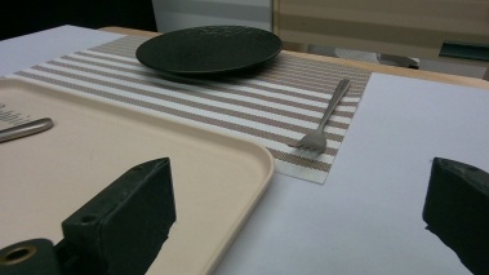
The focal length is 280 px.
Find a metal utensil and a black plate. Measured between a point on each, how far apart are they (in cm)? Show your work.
Metal utensil: at (312, 142), depth ≈ 25.3 cm
Black plate: at (208, 49), depth ≈ 42.9 cm
Difference in the image plane ≈ 20.0 cm
Depth difference = 42.9 - 25.3 = 17.6 cm
Straight-line distance = sqrt(difference in the image plane^2 + depth difference^2) = sqrt(20.0^2 + 17.6^2) = 26.6 cm
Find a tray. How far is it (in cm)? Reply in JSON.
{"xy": [61, 163], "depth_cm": 22.8}
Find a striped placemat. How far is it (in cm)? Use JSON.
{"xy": [262, 105], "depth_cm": 31.0}
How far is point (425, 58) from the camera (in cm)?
125.3
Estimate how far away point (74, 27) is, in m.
0.57
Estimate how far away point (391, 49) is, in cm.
129.0
